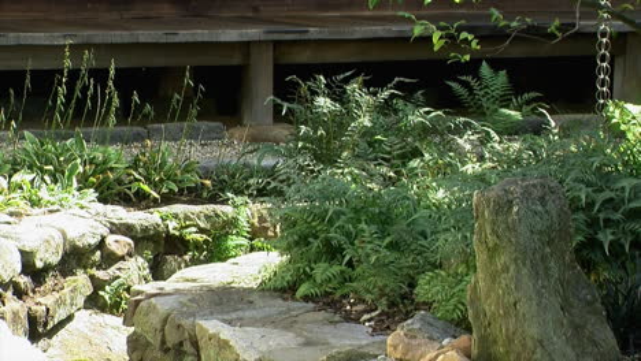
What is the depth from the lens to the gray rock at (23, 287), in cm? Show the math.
Edge pixels: (17, 275), (29, 295)
Physical size across the line of sight ≈ 13.0 cm
Apparent size = √((29 - 17)² + (295 - 275)²) = 23 px
Focal length ≈ 1260 px
Depth = focal length × physical size / apparent size = 1260 × 13.0 / 23 = 712.2 cm
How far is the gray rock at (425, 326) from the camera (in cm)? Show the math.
Edge pixels: (402, 322), (462, 333)
Physical size across the line of sight ≈ 23.9 cm
Apparent size = √((462 - 402)² + (333 - 322)²) = 61 px
Depth = focal length × physical size / apparent size = 1260 × 23.9 / 61 = 493.7 cm
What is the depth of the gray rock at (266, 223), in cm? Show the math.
Edge pixels: (264, 203), (264, 238)
Physical size across the line of sight ≈ 23.2 cm
Apparent size = 238 - 203 = 35 px
Depth = focal length × physical size / apparent size = 1260 × 23.2 / 35 = 835.2 cm
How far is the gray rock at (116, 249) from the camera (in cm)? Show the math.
Edge pixels: (101, 247), (134, 247)
Physical size across the line of sight ≈ 20.4 cm
Apparent size = 134 - 101 = 33 px
Depth = focal length × physical size / apparent size = 1260 × 20.4 / 33 = 778.9 cm
